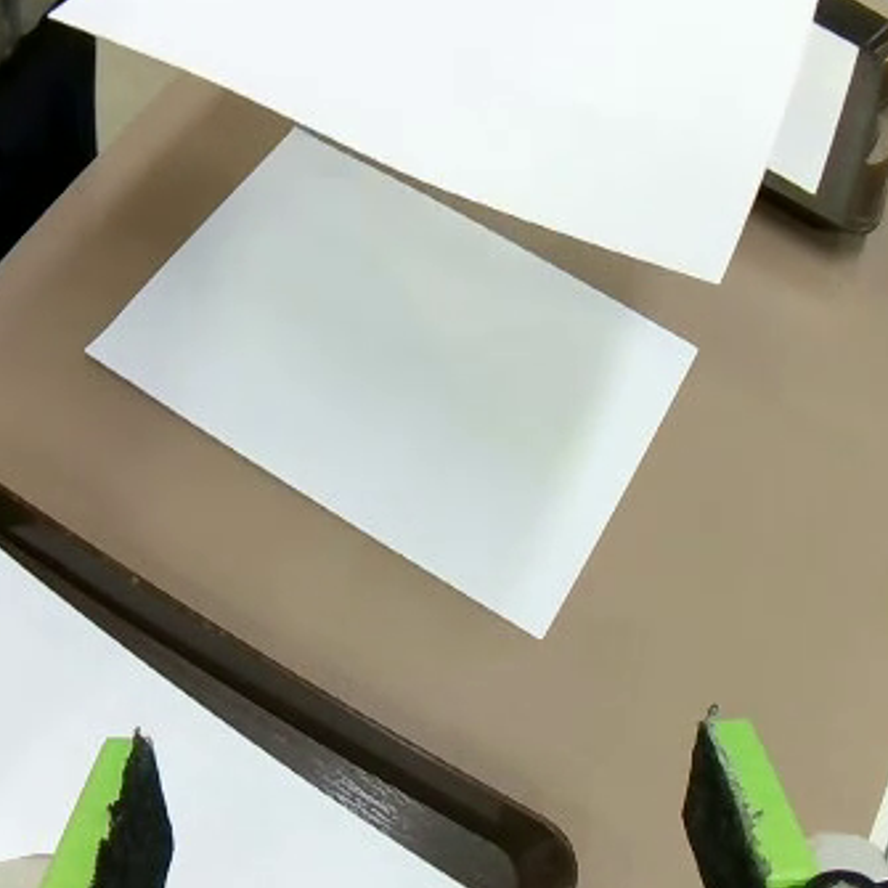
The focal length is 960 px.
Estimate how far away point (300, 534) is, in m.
0.49
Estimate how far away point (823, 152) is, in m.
0.64
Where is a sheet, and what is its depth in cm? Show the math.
Pixel: (406, 367)
Edges: (191, 237), (621, 495)
Size in the image = sqrt((621 - 191)^2 + (495 - 237)^2) = 501 px
True size: about 29.4 cm
Depth = focal length * true size / size in the image = 960 * 29.4 / 501 = 56.3 cm
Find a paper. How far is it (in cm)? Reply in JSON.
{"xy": [581, 70], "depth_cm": 37.1}
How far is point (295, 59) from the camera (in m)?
0.37
